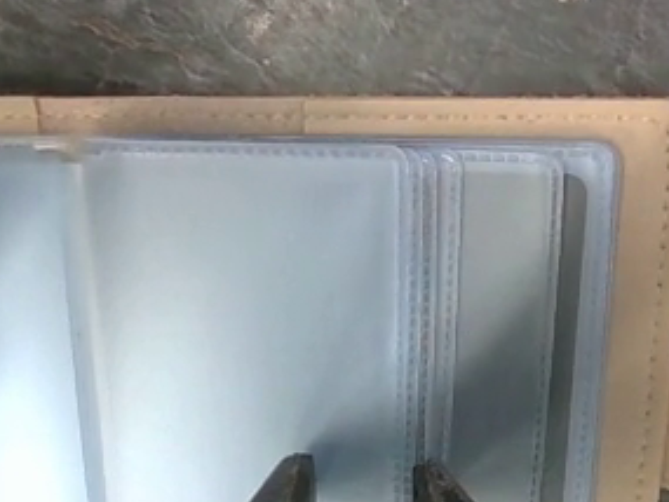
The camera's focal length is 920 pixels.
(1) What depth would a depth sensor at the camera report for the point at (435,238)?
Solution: 5.7 in
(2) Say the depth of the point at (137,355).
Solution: 6.2 in
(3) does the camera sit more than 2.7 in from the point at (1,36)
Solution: yes
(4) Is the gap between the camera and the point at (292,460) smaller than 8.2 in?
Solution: yes
